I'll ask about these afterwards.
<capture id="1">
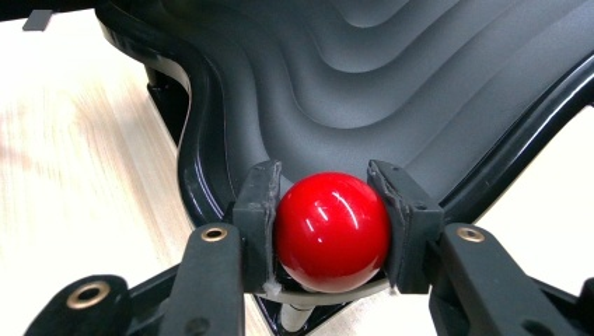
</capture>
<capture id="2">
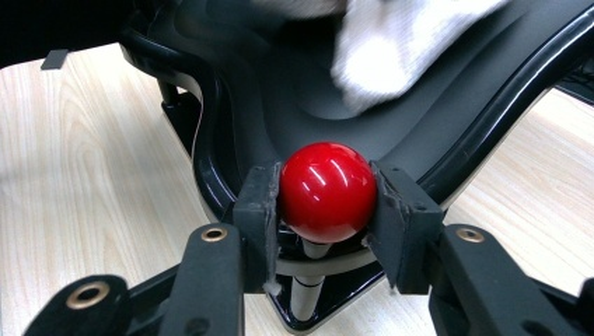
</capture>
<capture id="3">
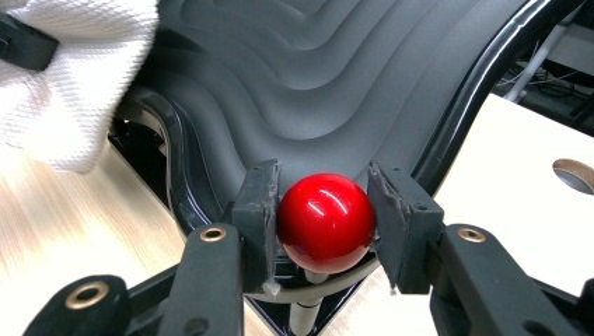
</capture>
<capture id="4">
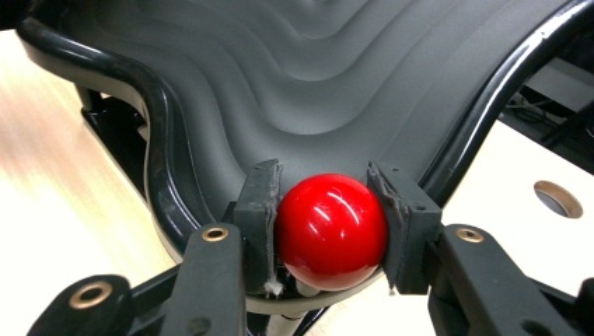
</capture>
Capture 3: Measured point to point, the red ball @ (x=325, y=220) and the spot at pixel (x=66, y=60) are 18.3 cm apart.
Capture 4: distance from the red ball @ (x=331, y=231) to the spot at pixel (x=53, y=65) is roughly 18.0 cm
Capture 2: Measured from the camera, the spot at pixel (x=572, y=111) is 36.6 cm away.
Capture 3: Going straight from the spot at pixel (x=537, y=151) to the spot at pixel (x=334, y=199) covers 35.4 cm.
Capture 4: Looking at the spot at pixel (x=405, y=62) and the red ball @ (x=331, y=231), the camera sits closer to the red ball @ (x=331, y=231).
